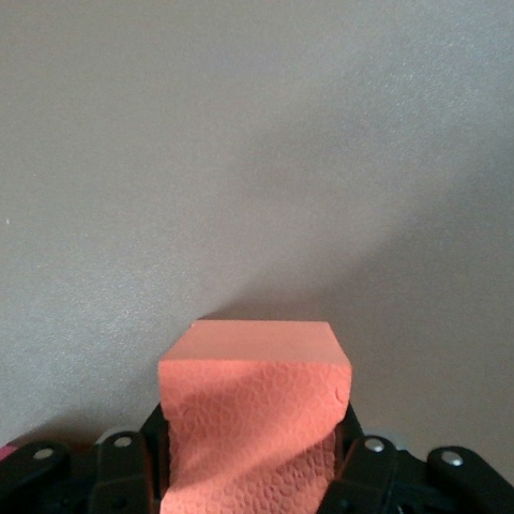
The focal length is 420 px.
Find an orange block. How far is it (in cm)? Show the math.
Pixel: (255, 391)
Endpoints: (165, 417), (343, 417)
Size in the image = 343 - 165 = 178 px
Actual size ~ 5.5 cm
Distance from the camera = focal length * actual size / size in the image = 420 * 5.5 / 178 = 13.0 cm
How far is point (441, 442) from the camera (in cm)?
19.1
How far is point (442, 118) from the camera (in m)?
0.180
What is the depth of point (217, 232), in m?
0.182
